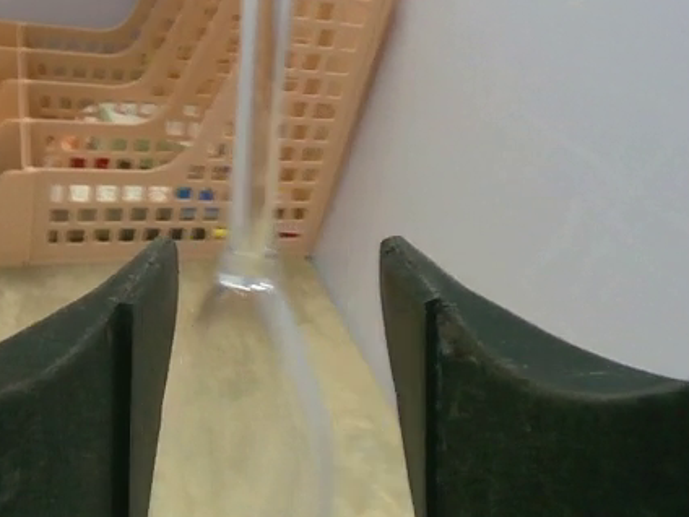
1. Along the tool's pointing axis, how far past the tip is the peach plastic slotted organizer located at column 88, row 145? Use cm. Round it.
Looks like 29 cm.
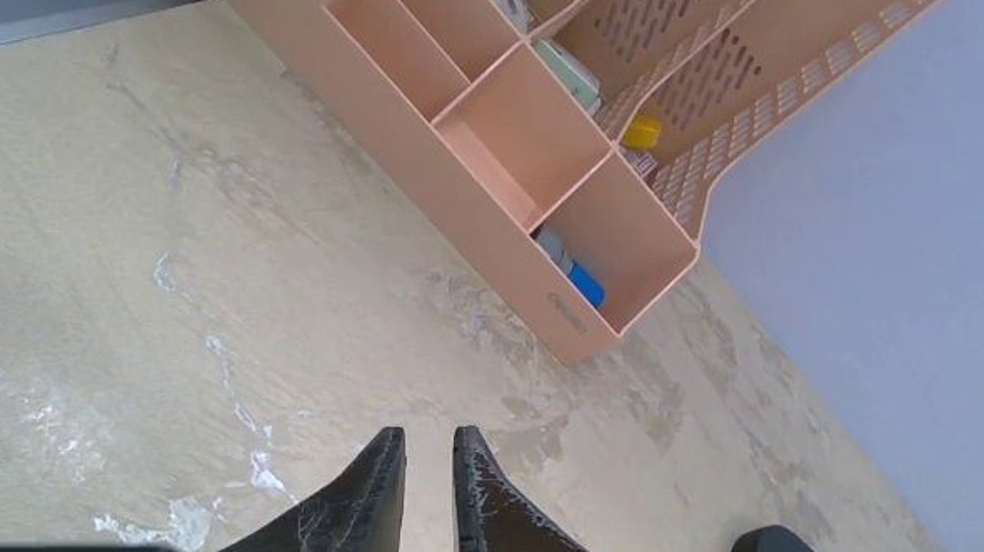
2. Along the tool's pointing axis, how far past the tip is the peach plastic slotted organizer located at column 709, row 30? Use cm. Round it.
Looks like 39 cm.
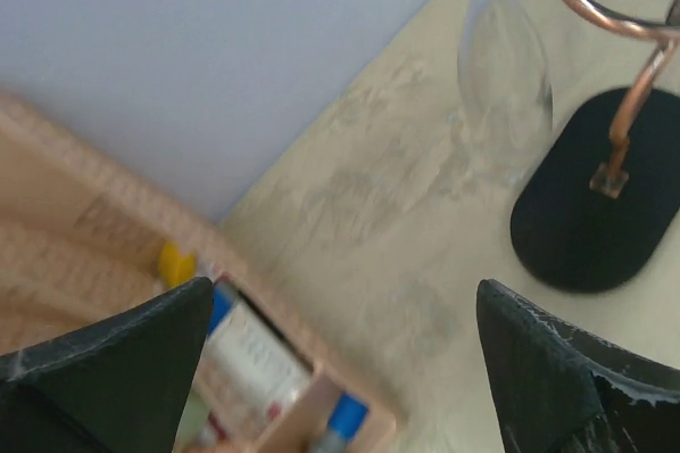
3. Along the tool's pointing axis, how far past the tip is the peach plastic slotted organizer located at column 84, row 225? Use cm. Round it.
Looks like 19 cm.
